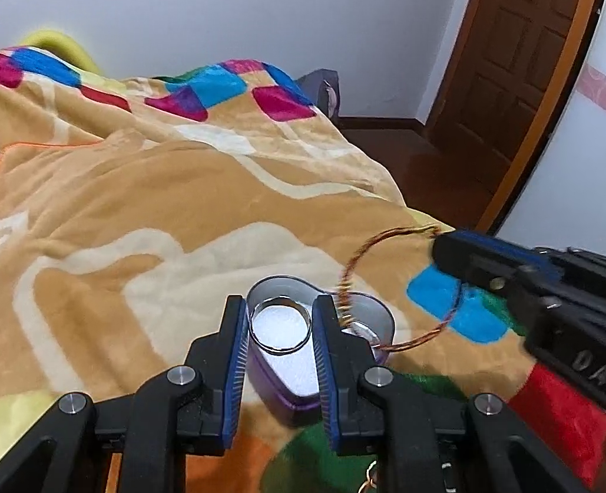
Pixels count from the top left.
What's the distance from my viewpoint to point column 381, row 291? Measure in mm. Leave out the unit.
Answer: 299
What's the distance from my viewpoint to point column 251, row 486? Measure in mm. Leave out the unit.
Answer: 162
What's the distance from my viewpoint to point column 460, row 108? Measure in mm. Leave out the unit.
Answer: 1879
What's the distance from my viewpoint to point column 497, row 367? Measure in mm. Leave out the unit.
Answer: 243
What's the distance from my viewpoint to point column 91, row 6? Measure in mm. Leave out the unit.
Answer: 914
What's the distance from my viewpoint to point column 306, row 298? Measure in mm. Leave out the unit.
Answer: 253
